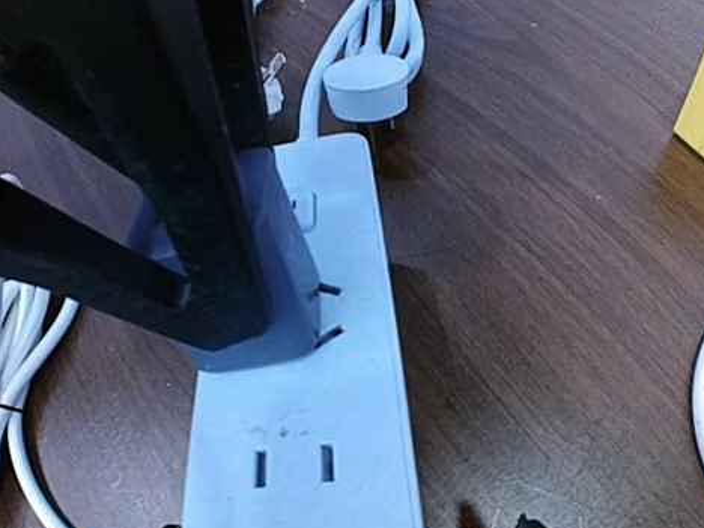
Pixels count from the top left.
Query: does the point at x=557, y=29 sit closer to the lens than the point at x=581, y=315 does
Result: No
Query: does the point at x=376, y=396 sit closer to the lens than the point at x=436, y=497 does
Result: Yes
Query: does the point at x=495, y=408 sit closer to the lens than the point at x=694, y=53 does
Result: Yes
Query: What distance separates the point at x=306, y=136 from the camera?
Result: 19.4 centimeters
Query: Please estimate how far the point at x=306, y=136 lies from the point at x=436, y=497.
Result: 14.0 centimeters
